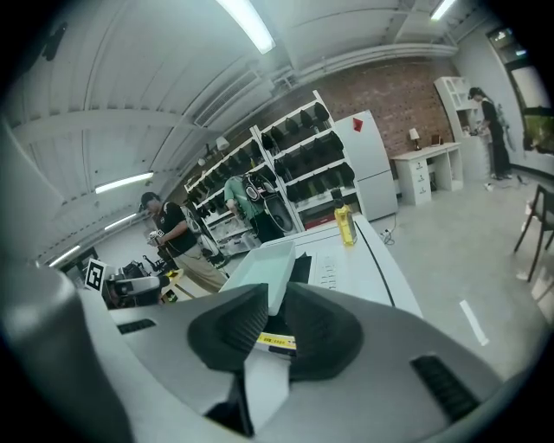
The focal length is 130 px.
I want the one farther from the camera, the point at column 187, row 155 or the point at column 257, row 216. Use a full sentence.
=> For the point at column 187, row 155 versus the point at column 257, row 216, the deeper object is the point at column 187, row 155.
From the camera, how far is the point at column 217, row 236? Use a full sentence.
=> Looking through the camera, the point at column 217, row 236 is about 8.8 feet away.
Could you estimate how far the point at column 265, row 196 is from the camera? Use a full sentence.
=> From the viewpoint of this photo, the point at column 265, row 196 is 4.7 feet away.
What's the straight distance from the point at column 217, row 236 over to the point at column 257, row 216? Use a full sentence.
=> The 3D distance between the point at column 217, row 236 and the point at column 257, row 216 comes to 5.6 feet.
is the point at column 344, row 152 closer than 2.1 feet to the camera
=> no
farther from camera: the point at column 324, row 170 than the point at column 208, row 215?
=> no
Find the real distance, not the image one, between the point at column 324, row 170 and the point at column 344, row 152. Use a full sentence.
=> The vector from the point at column 324, row 170 to the point at column 344, row 152 has a length of 1.1 feet.
